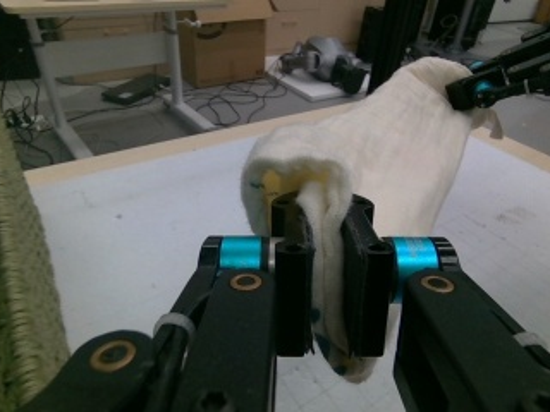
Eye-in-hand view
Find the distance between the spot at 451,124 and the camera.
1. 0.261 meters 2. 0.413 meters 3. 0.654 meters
1.
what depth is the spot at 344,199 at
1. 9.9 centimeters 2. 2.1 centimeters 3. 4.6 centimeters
1.
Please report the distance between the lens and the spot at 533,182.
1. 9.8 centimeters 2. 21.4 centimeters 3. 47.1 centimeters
3.
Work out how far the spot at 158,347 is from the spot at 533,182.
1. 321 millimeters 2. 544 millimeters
2.
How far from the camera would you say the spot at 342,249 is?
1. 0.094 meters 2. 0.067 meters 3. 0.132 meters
1.
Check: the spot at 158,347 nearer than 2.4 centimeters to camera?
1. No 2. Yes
1.
